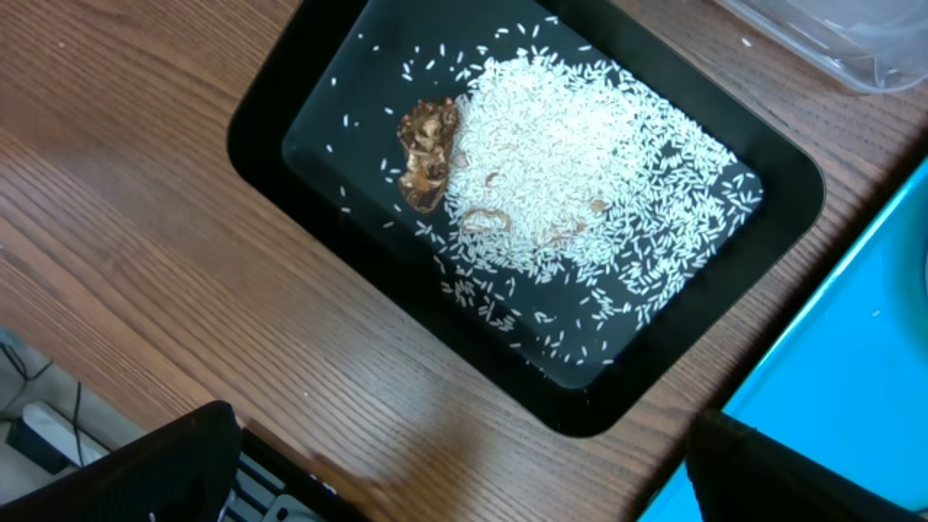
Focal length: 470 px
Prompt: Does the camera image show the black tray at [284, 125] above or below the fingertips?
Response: above

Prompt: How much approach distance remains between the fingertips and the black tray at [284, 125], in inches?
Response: 8.9 in

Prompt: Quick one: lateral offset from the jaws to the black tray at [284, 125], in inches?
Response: 4.4 in to the left

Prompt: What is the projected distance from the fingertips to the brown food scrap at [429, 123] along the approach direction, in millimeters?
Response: 190 mm

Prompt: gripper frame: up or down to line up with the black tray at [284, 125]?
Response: up

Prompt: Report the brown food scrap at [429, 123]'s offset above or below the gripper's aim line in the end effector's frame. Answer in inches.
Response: 1.1 in up

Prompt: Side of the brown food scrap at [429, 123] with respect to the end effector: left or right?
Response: left

